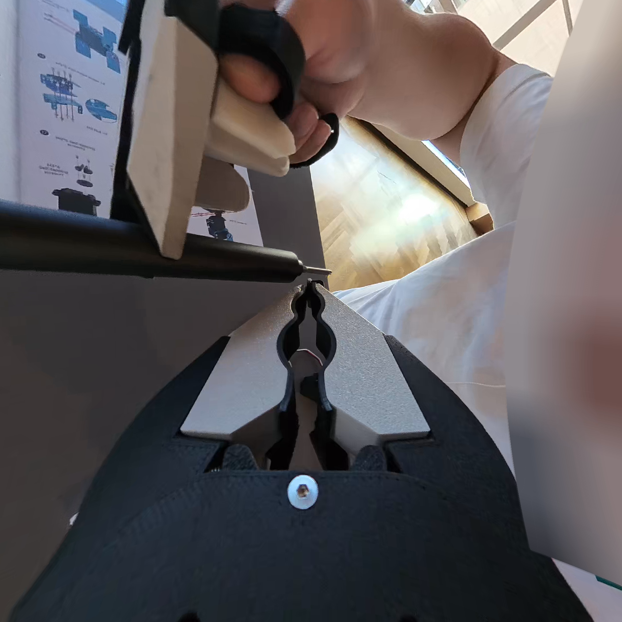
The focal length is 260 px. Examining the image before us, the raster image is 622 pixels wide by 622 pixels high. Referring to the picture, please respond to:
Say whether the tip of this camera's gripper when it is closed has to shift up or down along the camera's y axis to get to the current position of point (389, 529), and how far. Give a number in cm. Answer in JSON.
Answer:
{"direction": "down", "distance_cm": 5.2}

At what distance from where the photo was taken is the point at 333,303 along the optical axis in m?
0.114

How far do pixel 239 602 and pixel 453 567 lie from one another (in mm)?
33

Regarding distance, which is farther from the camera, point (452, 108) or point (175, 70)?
point (452, 108)

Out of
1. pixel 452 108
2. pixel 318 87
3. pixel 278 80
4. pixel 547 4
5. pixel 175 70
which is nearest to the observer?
pixel 175 70

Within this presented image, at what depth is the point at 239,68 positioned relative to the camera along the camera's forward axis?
0.091 m

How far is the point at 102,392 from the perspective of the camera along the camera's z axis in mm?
193

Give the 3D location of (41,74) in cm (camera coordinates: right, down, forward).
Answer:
(-23.7, -20.9, 23.0)

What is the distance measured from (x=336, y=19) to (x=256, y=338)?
150 millimetres

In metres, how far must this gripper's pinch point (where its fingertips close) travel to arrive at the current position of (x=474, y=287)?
0.221

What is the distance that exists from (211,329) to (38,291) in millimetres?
125

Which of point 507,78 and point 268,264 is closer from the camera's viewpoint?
point 268,264

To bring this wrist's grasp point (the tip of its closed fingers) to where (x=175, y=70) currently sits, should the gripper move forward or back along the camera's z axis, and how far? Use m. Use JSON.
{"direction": "back", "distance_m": 0.080}

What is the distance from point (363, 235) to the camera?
8.426 ft

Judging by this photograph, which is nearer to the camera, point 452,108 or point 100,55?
point 452,108

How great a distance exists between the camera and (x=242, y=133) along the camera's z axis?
9.7 cm

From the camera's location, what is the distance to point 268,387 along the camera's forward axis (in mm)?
76

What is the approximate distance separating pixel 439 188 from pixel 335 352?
5.626 m

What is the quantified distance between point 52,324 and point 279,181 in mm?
322

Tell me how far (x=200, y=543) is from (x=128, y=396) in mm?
202

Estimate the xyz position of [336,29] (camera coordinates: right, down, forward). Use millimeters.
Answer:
(12, -132, 122)

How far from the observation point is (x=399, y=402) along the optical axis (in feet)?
0.235

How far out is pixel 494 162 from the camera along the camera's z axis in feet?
0.876

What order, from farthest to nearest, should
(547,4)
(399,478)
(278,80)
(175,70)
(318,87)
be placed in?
(547,4) → (318,87) → (278,80) → (175,70) → (399,478)

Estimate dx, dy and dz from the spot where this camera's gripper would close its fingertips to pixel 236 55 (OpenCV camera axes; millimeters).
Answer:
(-25, -75, -62)

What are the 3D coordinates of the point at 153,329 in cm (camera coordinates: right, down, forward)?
(-13.7, 1.6, 22.6)

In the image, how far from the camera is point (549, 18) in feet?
9.277
